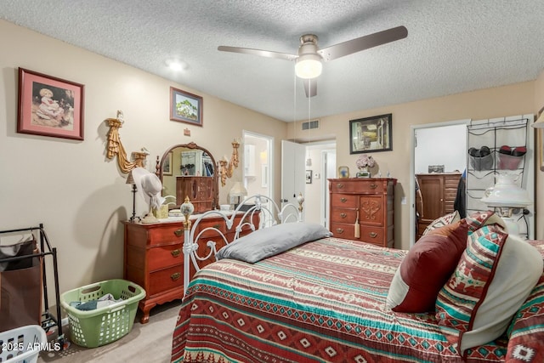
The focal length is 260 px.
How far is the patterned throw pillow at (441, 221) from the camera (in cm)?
164.0
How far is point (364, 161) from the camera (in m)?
4.418
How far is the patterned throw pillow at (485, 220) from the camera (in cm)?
124.9
